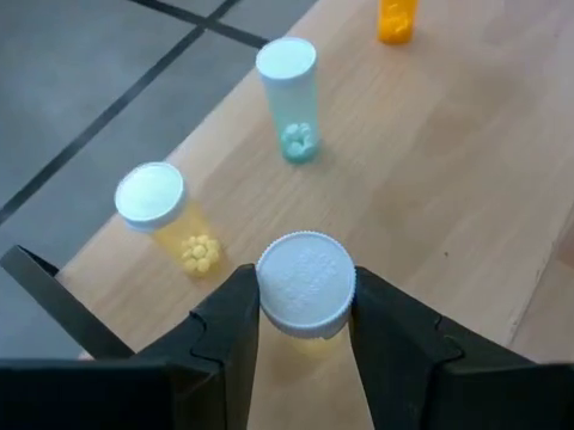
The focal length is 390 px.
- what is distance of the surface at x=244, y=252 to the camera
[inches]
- 8 inches
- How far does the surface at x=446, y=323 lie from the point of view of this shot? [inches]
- 3 inches
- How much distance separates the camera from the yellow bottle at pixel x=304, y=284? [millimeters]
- 98 millimeters
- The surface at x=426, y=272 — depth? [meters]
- 0.17 meters
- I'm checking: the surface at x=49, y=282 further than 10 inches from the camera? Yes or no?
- no
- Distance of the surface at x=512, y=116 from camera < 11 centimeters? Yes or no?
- no
